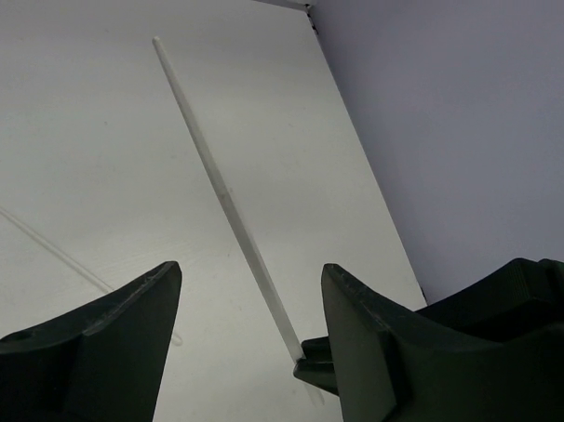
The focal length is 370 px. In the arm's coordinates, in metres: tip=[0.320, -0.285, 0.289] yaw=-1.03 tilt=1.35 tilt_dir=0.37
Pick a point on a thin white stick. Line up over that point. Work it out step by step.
Thin white stick: at (10, 217)
Going straight down, the gripper lands at: (87, 333)
Offset right in the picture ≈ -0.086 m
Offset up in the picture ≈ 0.096 m
Picture right, in the arm's axes = (cos(yaw), sin(yaw)) = (cos(-1.03), sin(-1.03)) = (0.515, -0.857)
Picture up, in the arm's axes = (-sin(yaw), cos(yaw)) = (0.857, 0.515)
Move = offset right × picture right + offset up × picture up = -0.086 × (0.515, -0.857) + 0.096 × (0.857, 0.515) = (0.038, 0.123) m
Target = tip + move = (0.320, -0.285) + (0.038, 0.123) = (0.358, -0.162) m
Distance to move = √(0.038² + 0.123²) = 0.129 m
Lined up to begin with (within 0.02 m)? 0.129 ≥ 0.02, so no
